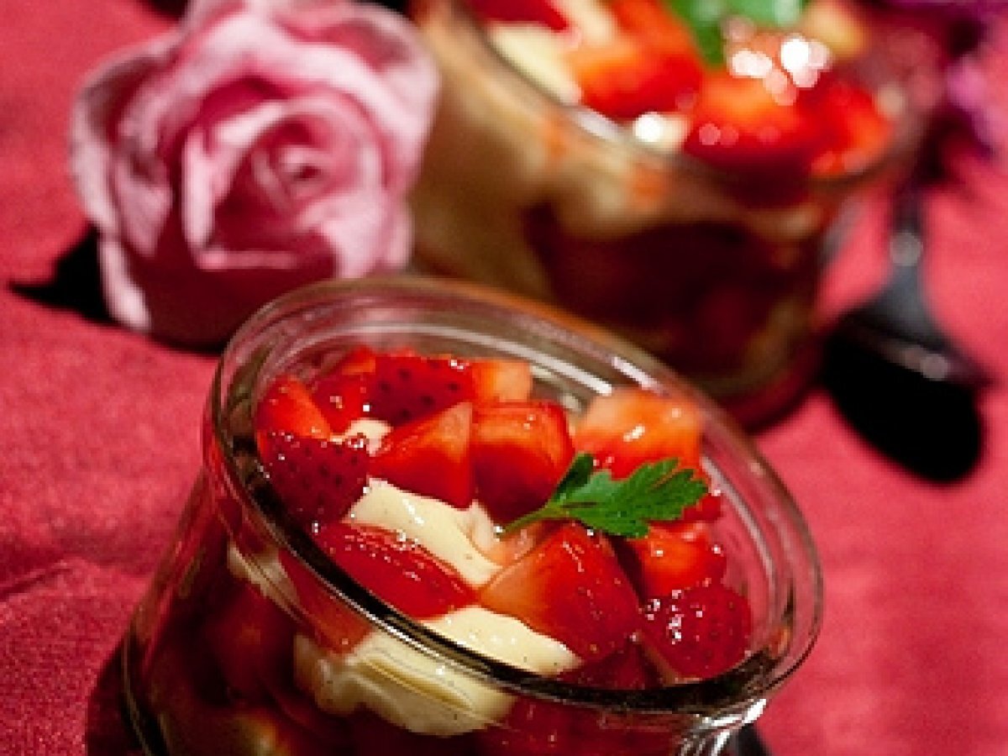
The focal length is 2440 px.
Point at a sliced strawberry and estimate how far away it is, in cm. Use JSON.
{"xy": [440, 384], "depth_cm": 33.3}
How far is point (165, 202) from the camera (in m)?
0.382
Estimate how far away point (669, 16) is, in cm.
46.6
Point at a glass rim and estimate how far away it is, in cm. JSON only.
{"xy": [445, 647], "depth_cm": 29.0}
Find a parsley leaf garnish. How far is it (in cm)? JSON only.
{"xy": [619, 498], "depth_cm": 32.2}
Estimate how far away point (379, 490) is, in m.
0.314
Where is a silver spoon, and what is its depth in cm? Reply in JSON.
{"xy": [909, 309], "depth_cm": 49.5}
